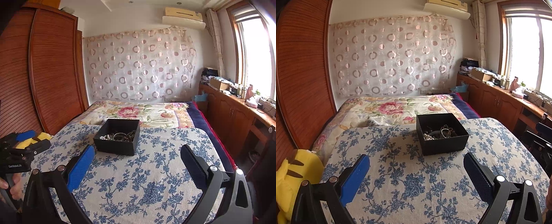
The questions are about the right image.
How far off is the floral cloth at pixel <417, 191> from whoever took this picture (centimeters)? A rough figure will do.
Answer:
Approx. 20 cm.
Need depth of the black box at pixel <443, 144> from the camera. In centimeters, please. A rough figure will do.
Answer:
Approx. 29 cm.
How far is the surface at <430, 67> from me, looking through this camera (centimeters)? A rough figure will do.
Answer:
Approx. 207 cm.
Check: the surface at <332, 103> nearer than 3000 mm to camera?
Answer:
Yes.
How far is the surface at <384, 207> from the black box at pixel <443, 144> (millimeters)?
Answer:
Approx. 206 mm.
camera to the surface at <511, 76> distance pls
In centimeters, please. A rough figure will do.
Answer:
Approx. 143 cm.
